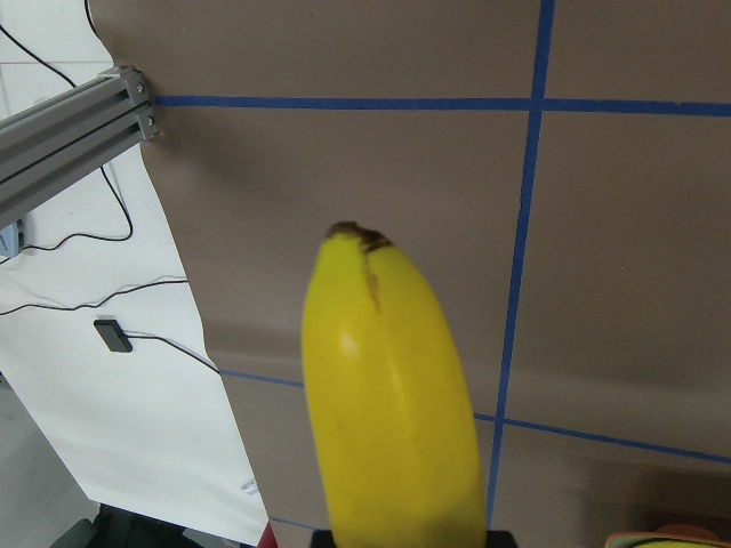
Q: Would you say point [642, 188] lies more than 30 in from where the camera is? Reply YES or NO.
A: NO
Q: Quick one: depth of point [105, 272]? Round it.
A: 88 cm
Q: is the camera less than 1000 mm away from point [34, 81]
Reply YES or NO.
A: YES
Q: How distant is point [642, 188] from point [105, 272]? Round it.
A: 80 cm
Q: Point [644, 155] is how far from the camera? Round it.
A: 43 cm
